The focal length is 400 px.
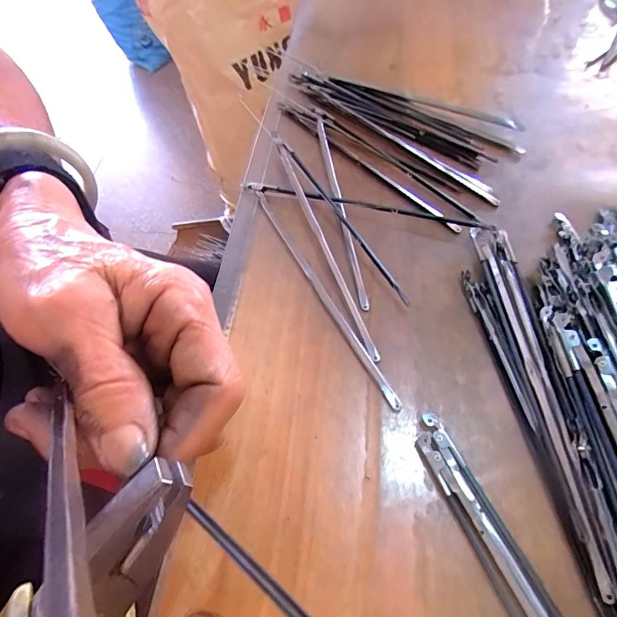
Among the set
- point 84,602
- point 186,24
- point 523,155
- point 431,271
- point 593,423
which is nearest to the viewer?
point 84,602

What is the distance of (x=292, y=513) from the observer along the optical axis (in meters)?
0.185

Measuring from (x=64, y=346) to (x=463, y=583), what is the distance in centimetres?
17.9

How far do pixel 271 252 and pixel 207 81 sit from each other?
0.612 meters

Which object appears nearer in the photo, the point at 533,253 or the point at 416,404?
the point at 416,404

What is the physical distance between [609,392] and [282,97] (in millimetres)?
312

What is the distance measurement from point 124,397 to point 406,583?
0.138 m

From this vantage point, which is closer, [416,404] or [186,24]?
[416,404]

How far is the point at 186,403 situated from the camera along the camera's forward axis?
0.136 metres

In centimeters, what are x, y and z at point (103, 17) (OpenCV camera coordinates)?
(-79.9, -113.4, 157.8)

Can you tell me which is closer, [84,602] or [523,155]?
[84,602]

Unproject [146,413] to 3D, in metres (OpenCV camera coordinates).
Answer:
(-0.053, 0.035, 0.133)

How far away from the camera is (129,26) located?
1.540 metres

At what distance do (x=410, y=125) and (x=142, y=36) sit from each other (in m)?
1.654

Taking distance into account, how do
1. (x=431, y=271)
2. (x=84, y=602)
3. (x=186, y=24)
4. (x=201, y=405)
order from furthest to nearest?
(x=186, y=24)
(x=431, y=271)
(x=201, y=405)
(x=84, y=602)

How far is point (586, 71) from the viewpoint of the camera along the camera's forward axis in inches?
14.08

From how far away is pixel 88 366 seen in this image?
0.427 feet

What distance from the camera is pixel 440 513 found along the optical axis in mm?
181

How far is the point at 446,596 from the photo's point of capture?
166 mm

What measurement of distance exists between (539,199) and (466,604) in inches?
9.65

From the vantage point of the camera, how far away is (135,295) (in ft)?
0.476

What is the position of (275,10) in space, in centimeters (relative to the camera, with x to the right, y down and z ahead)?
(-5.9, -53.1, 72.1)

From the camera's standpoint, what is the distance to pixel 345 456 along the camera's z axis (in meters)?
0.198
